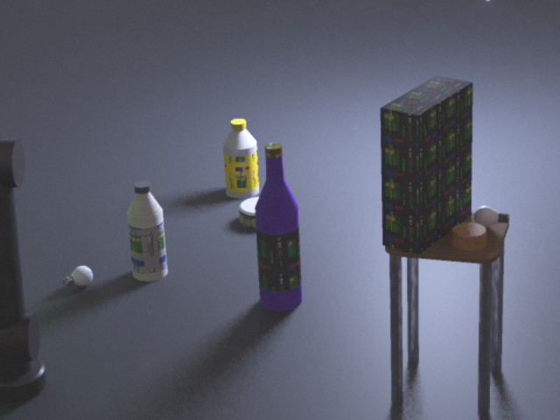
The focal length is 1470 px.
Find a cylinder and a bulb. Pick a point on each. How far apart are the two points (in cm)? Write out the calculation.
Cylinder: pixel (469, 236), depth ≈ 217.4 cm
Bulb: pixel (79, 277), depth ≈ 270.7 cm
Offset across the image ≈ 65.5 cm
Depth offset = 270.7 − 217.4 = 53.3 cm
Distance = √(offset across the image² + depth offset²) = √(65.5² + 53.3²) = 84.4 cm
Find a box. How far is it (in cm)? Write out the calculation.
Position in the image: (426, 163)
Edge pixels: (425, 249), (427, 81)
Apparent span = √((427 − 425)² + (249 − 81)²) = 168 px
True span ≈ 25.3 cm
Depth = focal length × true span / apparent span = 1470 × 25.3 / 168 = 221.4 cm
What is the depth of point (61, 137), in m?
3.42
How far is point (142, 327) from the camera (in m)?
2.58
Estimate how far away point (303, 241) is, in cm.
286.3
